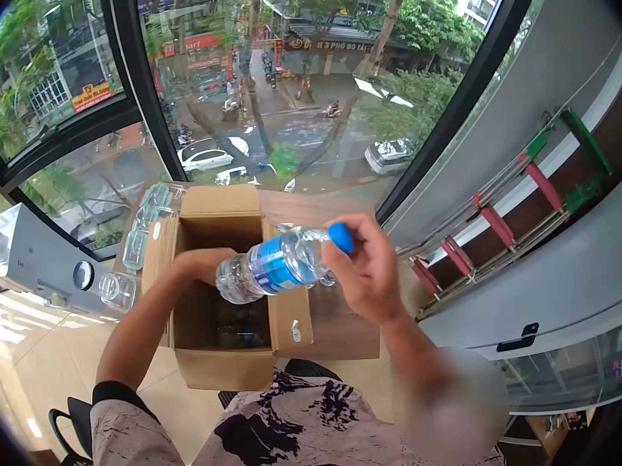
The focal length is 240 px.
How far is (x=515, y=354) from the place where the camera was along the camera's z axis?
47.3 centimetres

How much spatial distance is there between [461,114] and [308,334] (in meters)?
0.890

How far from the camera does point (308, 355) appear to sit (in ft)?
1.943

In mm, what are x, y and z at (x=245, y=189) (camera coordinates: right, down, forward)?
(-129, -85, 452)

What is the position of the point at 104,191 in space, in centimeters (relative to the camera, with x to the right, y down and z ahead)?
(-721.1, -129.8, 590.9)

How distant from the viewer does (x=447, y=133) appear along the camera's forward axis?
0.791 m

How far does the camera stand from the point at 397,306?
24.2 centimetres

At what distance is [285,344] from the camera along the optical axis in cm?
35.5

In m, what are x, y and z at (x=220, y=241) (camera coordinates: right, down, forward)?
(-0.197, 0.020, 0.495)

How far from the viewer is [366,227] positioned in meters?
0.235

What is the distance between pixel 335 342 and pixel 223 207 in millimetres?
523

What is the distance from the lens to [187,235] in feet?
1.417

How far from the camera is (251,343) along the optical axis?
60.8cm

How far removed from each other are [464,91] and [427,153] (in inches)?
14.09

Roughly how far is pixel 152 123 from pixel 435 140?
113.1cm

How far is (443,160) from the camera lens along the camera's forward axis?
2.806 ft
